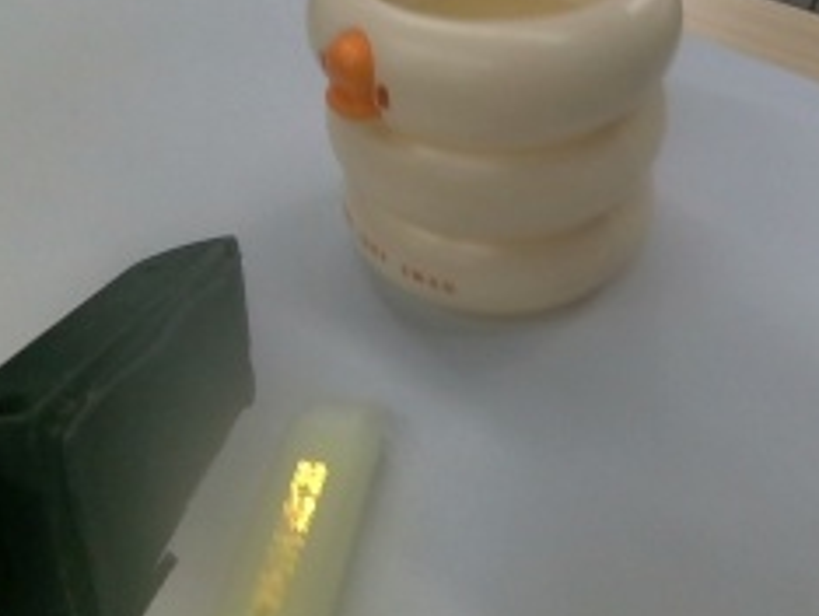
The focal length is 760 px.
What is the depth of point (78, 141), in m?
0.30
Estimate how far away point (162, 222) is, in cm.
26.7
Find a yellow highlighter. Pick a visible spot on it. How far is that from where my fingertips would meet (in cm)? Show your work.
Where the fingertips would meet: pixel (587, 260), depth ≈ 11.2 cm
Yellow highlighter: pixel (285, 593), depth ≈ 17.2 cm
Ahead = object depth - fingertip depth = 17.2 - 11.2 = 6.0 cm
Right of the fingertips ≈ -6.4 cm
Down from the fingertips ≈ 7.9 cm
Total distance = sqrt(ahead^2 + right^2 + down^2) = sqrt(6.0^2 + (-6.4)^2 + 7.9^2) = 11.8 cm
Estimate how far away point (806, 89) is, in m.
0.33
